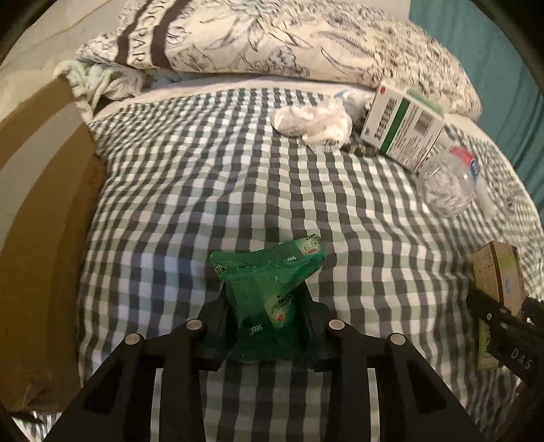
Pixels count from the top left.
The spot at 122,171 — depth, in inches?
The spot at 122,171 sits about 7.8in away.
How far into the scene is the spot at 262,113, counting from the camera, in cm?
Close to 24.8cm.
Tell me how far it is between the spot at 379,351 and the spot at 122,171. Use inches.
I'd say 11.0in.
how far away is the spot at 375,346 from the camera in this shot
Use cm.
Looks like 6.5cm.
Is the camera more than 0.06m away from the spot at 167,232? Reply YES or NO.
YES
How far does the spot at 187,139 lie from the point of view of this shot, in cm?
I'd say 22.0cm.
